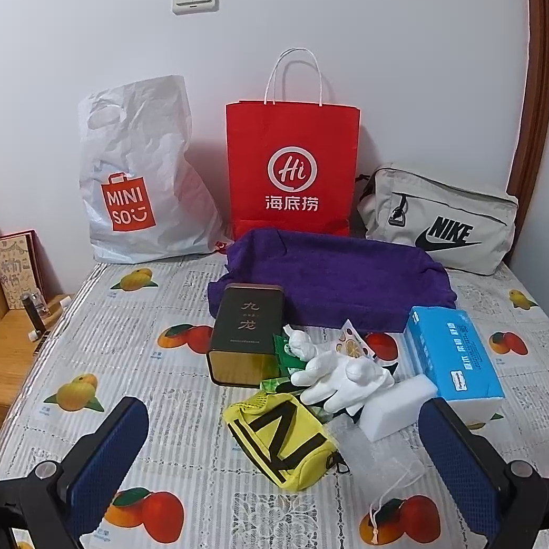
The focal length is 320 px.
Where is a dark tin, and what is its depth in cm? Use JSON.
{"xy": [245, 332], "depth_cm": 35.2}
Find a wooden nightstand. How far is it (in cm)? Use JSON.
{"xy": [11, 353], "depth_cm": 57.7}
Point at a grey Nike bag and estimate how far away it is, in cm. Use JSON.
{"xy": [443, 221], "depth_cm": 55.4}
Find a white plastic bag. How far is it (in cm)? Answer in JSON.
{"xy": [137, 179], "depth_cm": 43.4}
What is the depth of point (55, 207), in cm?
62.9
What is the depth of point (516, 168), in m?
0.63
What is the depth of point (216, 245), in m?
0.60
